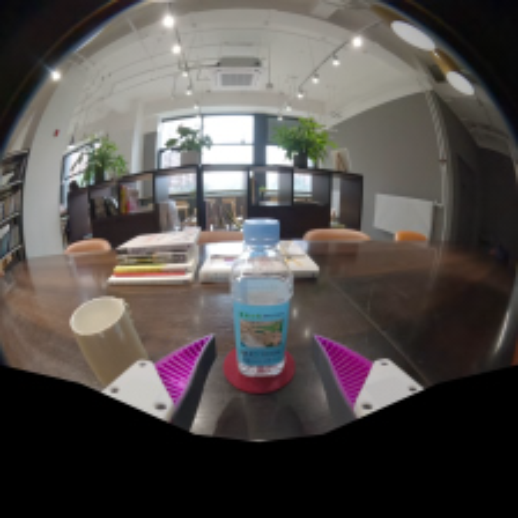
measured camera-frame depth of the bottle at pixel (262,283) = 16.7cm.
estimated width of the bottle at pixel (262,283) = 5.1cm.
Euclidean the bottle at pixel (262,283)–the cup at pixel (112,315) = 18.1cm.
